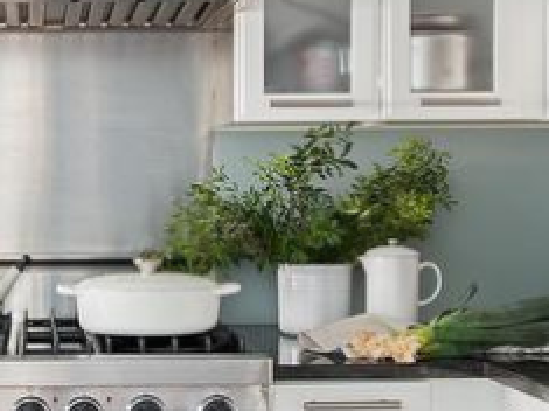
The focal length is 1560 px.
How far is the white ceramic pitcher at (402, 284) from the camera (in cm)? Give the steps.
Edges: (402, 244), (403, 325)
True size ≈ 17.6 cm
Size in pixels = sqrt((403 - 402)^2 + (325 - 244)^2) = 81 px
Depth = focal length * true size / size in pixels = 1560 * 17.6 / 81 = 339.0 cm
